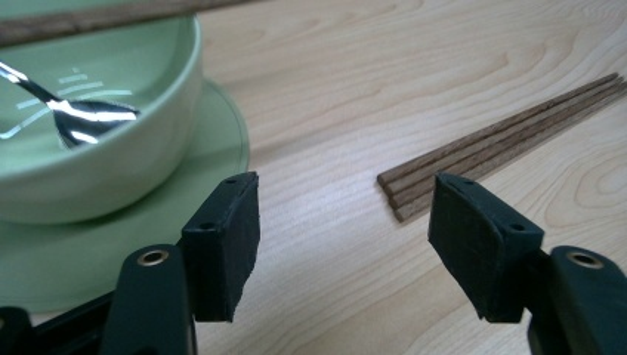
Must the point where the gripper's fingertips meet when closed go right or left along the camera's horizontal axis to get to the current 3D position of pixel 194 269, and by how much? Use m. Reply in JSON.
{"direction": "left", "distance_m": 0.036}

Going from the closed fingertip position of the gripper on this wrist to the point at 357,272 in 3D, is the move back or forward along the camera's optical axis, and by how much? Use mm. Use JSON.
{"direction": "forward", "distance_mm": 39}

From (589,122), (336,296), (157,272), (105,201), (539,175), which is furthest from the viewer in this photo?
(589,122)

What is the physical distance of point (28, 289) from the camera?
0.13 metres

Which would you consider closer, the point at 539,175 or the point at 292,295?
the point at 292,295

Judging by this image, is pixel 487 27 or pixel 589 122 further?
pixel 487 27

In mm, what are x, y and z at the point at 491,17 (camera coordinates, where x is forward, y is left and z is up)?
(309, -173, 156)

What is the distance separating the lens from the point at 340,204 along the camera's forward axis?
0.564 ft

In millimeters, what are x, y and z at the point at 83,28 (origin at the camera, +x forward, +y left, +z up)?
(114, 83, 53)

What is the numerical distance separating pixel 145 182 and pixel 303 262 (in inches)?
3.08

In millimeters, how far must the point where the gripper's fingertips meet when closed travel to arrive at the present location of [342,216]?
56

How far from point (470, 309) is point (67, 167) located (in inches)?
6.59

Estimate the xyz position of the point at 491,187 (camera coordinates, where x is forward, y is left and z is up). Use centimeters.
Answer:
(19.0, -10.6, -0.6)

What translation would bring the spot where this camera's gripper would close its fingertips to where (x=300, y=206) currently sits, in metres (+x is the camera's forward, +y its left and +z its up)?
(0.055, 0.016, -0.008)

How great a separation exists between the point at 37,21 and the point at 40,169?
0.190ft

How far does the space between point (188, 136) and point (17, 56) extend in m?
0.09

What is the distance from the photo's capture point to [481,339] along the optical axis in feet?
0.46

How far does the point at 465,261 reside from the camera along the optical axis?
81mm

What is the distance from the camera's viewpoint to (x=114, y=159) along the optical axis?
0.10 m

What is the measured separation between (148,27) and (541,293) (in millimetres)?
185

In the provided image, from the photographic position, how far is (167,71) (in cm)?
16.4

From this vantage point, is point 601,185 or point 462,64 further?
point 462,64

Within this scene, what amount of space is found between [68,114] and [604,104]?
1.130 ft

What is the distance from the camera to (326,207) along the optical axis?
17.0 cm

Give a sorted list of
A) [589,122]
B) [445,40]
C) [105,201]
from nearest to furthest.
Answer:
[105,201] < [589,122] < [445,40]

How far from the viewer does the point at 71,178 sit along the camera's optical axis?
3.85 inches

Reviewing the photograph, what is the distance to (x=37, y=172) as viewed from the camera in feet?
0.29
